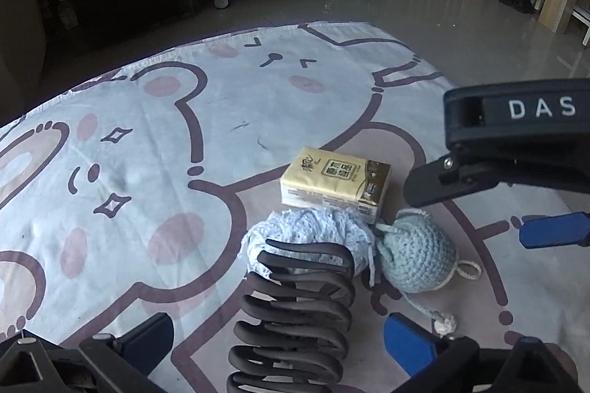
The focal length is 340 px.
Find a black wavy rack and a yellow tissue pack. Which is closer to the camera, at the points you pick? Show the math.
Black wavy rack: at (296, 346), depth ≈ 17.3 cm
Yellow tissue pack: at (322, 178), depth ≈ 24.2 cm
Depths: 17.3 < 24.2
Closer to the camera: black wavy rack
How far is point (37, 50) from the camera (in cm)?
69.3
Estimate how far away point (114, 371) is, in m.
0.07
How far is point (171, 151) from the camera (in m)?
0.31
